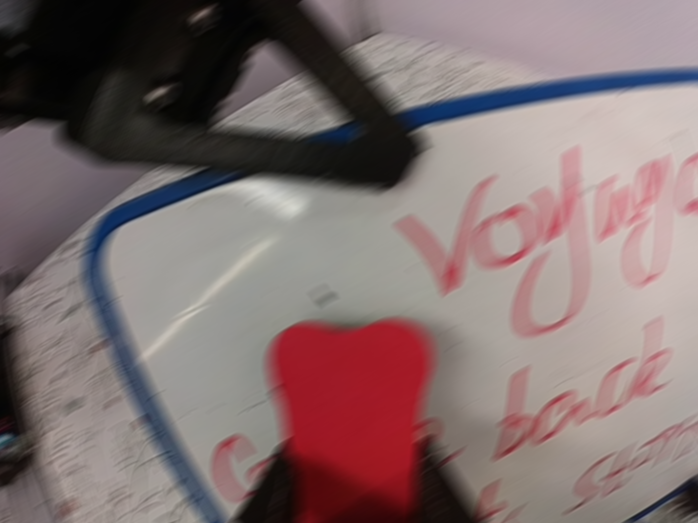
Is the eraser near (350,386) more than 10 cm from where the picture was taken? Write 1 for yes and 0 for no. 0
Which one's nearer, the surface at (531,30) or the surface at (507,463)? The surface at (507,463)
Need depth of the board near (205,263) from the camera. Approx. 9.9 cm
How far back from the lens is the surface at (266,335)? Approx. 10.3 cm
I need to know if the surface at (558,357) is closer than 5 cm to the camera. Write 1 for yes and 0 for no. 0
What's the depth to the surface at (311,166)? Approx. 8.9 cm
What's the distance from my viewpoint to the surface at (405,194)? Approx. 9.8 cm
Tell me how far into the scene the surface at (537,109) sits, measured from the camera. Approx. 9.4 cm
